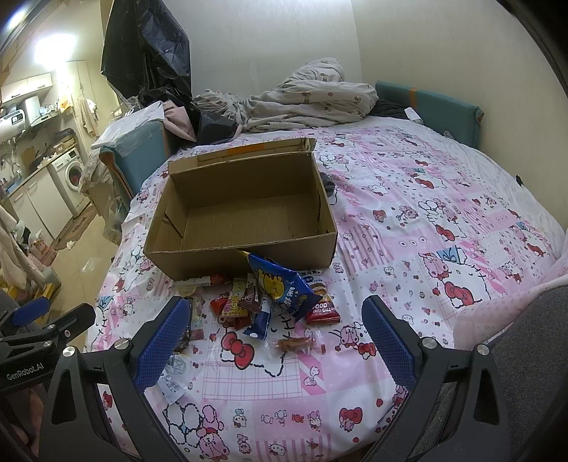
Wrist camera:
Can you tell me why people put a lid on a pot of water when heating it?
A lid keeps heat and steam in, so the water boils faster.
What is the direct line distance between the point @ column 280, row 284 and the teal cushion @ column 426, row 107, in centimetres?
127.6
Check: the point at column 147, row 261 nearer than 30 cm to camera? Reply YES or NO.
NO
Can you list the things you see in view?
I see a cardboard box, several colourful packets, a patterned sheet, a black plastic bag, some bunched-up bedding, a washing machine and my gripper's blue-tipped fingers.
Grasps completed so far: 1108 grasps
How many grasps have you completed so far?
I have completed 1108 grasps so far.
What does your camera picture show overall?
An open, empty cardboard box sits on a bed with a pink and white cartoon-patterned sheet, with colourful packets scattered in front of it and a kitchen area off to the left.
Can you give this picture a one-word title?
Unpacked
